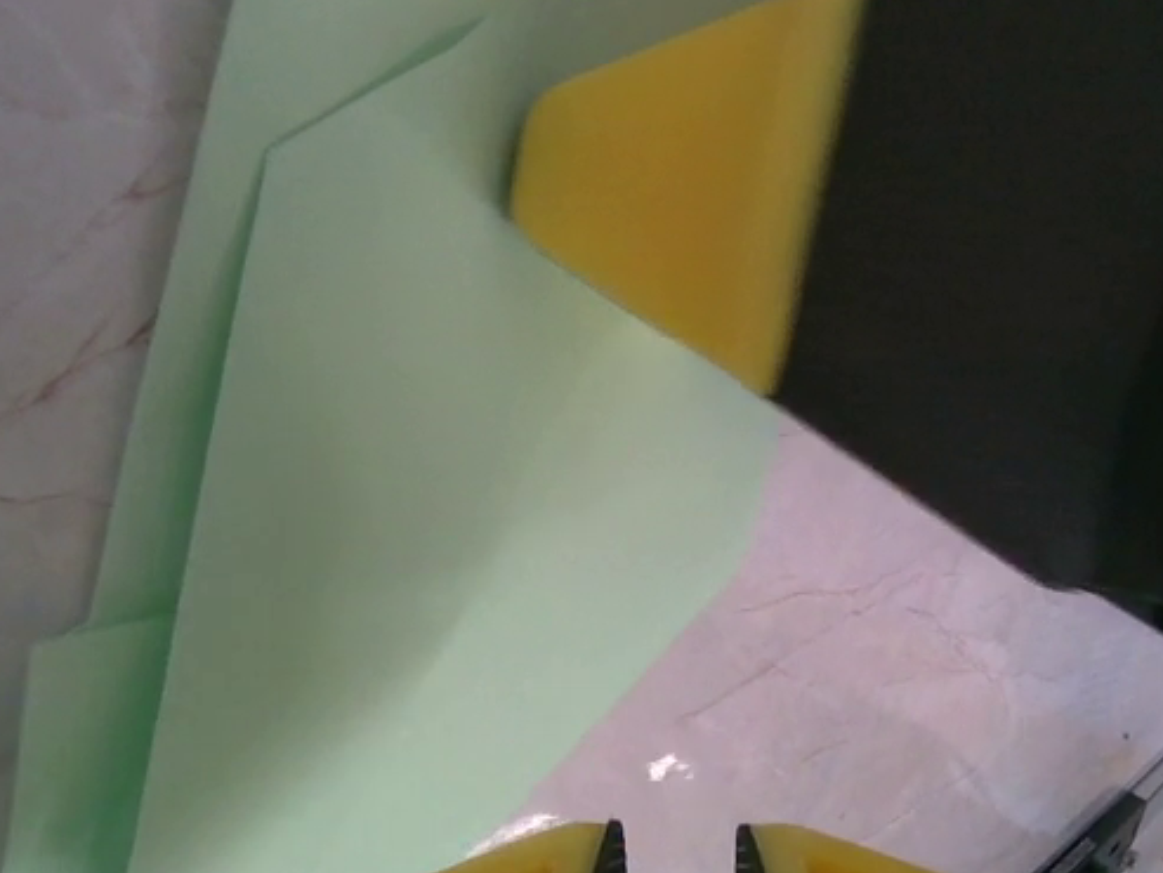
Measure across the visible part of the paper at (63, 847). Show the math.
Real span ≈ 1.1 cm
Edges: (10, 839), (126, 858)
Apparent span = √((126 − 10)² + (858 − 839)²) = 118 px
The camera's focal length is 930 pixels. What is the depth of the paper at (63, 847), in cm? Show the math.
Distance from the camera = focal length × real span / apparent span = 930 × 1.1 / 118 = 8.7 cm
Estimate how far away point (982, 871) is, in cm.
34.4
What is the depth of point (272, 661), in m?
0.102
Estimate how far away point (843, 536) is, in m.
0.184
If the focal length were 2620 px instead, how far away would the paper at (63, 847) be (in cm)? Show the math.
Distance from the camera = focal length × real span / apparent span = 2620 × 1.1 / 118 = 24.4 cm
